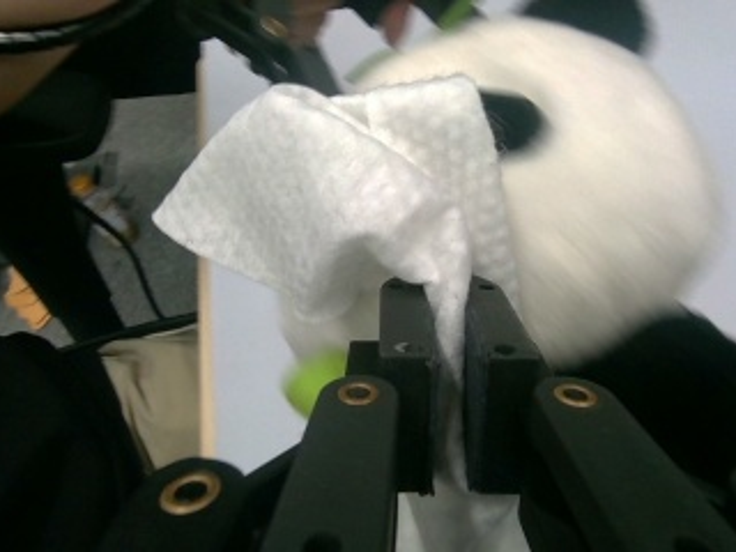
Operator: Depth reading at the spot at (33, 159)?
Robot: roughly 13.7 in
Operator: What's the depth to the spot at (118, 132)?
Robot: roughly 58.7 in
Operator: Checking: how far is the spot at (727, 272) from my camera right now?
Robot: roughly 10.4 in
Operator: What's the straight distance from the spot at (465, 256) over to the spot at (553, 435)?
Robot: roughly 1.7 in
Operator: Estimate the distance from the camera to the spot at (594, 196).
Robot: roughly 5.0 in
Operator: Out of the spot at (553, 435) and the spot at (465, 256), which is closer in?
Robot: the spot at (553, 435)
